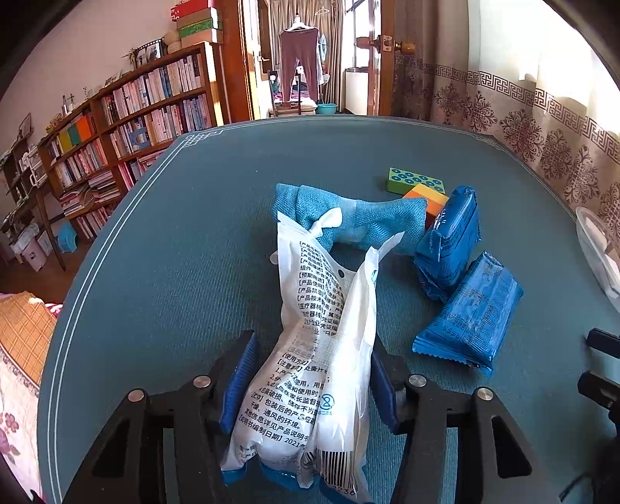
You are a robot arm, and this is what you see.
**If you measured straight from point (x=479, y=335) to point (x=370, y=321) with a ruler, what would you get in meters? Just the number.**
0.069

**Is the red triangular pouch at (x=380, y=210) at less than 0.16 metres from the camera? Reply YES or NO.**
not visible

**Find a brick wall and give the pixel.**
not found

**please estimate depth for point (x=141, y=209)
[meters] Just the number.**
0.229

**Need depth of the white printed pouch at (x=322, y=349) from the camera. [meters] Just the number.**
0.085

